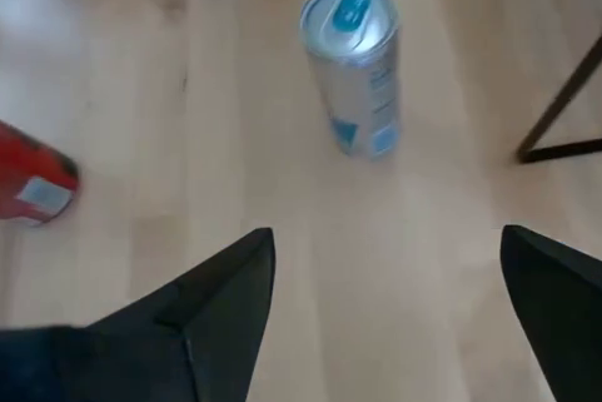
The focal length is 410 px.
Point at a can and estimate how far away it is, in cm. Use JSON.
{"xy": [348, 14], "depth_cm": 20.4}
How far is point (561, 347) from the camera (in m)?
0.083
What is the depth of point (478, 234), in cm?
29.8
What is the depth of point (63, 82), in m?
0.374
